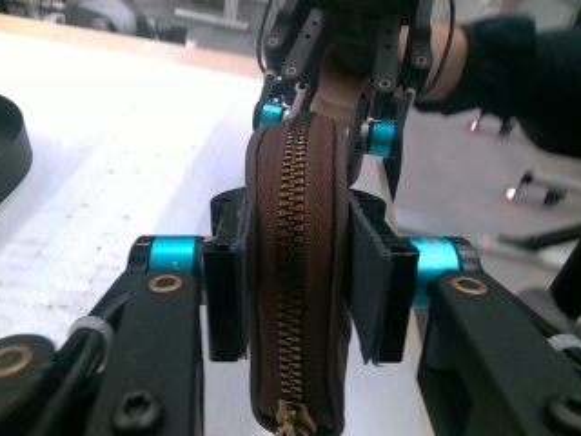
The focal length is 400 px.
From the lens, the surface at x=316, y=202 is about 0.093 metres away.
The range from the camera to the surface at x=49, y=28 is 0.488 metres.
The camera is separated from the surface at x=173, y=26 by 1.965 metres.
